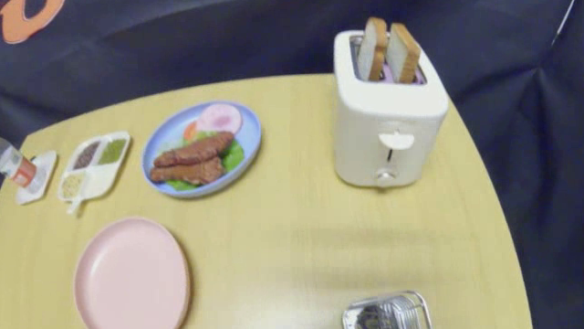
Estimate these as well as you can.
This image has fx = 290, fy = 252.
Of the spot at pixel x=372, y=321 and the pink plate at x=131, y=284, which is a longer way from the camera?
The pink plate at x=131, y=284.
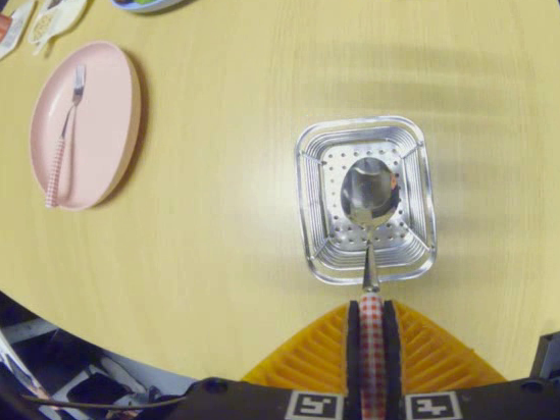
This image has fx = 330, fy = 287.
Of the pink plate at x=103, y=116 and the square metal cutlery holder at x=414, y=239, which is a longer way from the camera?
The pink plate.
